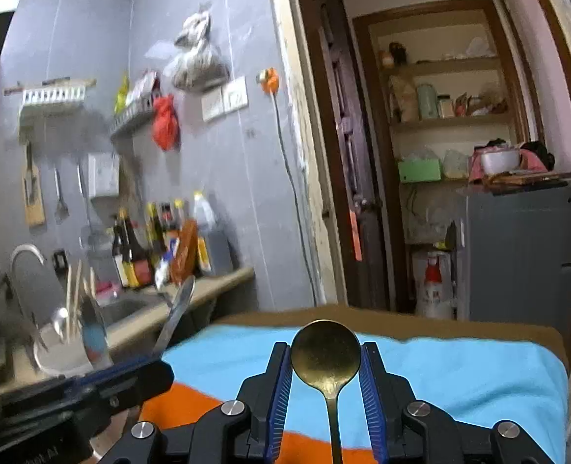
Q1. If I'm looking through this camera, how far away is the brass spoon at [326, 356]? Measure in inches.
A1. Approx. 4.4 inches

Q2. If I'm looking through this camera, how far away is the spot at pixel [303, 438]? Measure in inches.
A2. Approx. 8.9 inches

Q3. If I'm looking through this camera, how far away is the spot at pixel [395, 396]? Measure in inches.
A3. Approx. 3.1 inches

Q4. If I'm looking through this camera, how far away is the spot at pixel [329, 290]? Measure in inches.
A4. Approx. 30.6 inches

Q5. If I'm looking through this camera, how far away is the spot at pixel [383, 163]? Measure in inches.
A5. Approx. 66.6 inches

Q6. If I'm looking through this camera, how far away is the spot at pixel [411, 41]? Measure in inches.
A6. Approx. 63.9 inches

